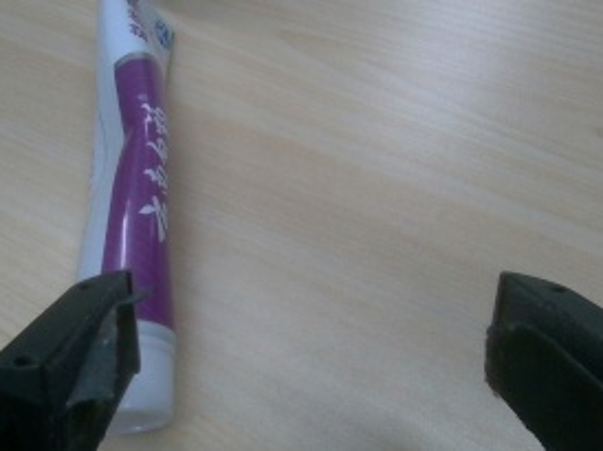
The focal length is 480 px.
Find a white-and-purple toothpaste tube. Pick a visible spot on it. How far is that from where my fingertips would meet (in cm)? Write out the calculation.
Where the fingertips would meet: pixel (305, 291), depth ≈ 11.2 cm
White-and-purple toothpaste tube: pixel (126, 221), depth ≈ 13.8 cm
Forward = object depth - fingertip depth = 13.8 - 11.2 = 2.6 cm
Right of the fingertips ≈ -4.9 cm
Down from the fingertips ≈ -1.9 cm
Straight-line distance = √(forward² + right² + down²) = √(2.6² + (-4.9)² + (-1.9)²) = 5.9 cm
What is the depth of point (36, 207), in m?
0.183
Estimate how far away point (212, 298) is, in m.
0.162
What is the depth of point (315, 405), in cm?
14.2
